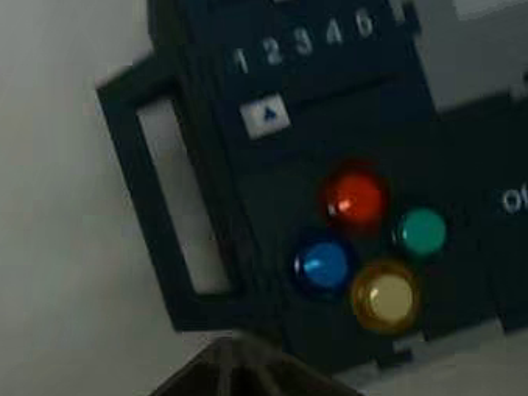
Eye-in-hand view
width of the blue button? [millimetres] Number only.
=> 25
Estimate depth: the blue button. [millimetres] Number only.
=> 305
